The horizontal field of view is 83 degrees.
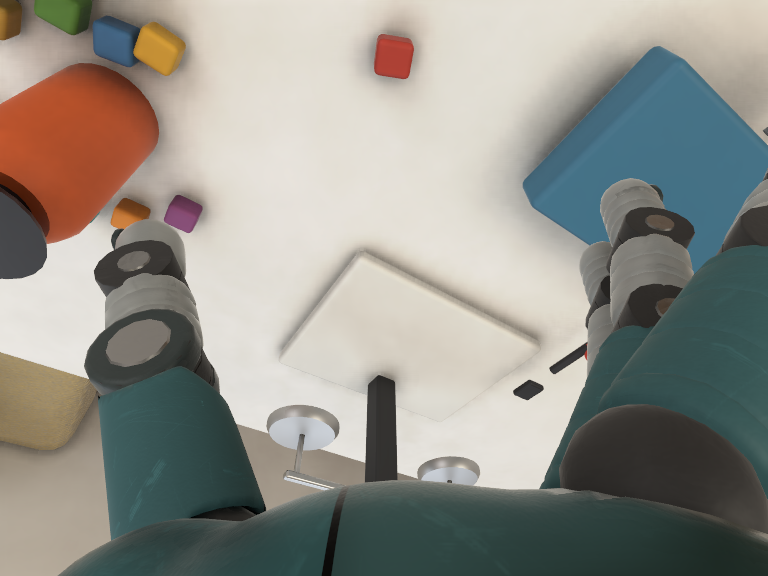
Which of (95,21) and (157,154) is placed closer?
(95,21)

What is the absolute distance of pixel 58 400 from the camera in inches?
45.69

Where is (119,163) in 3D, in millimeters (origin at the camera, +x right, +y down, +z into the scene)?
(-185, -87, 306)

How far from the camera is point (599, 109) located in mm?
320

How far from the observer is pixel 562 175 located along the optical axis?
0.327 metres

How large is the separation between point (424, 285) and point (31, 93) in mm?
349

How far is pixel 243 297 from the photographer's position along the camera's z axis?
19.33 inches

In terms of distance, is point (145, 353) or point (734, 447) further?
point (145, 353)

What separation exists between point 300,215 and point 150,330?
0.330 meters

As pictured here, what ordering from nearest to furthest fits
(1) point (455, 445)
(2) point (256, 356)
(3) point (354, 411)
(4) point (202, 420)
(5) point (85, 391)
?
(4) point (202, 420) → (2) point (256, 356) → (3) point (354, 411) → (1) point (455, 445) → (5) point (85, 391)

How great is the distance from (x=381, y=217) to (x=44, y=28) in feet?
0.946

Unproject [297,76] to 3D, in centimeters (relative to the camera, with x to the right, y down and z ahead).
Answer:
(-6.6, -16.2, 33.5)

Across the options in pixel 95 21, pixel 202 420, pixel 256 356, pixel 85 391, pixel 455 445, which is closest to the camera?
pixel 202 420

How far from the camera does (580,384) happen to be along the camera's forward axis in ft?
1.978

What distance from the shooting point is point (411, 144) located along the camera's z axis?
1.217 ft

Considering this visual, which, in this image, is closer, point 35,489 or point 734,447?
point 734,447

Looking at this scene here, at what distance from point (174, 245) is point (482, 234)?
34.2 centimetres

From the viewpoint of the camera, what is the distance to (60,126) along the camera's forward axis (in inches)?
10.50

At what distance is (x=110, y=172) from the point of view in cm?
29.6

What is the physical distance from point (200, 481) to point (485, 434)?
2.223 ft

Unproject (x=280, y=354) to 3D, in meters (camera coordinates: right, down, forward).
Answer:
(-0.128, 0.083, 0.543)

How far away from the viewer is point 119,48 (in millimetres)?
302

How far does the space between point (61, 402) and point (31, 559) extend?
43.4 centimetres
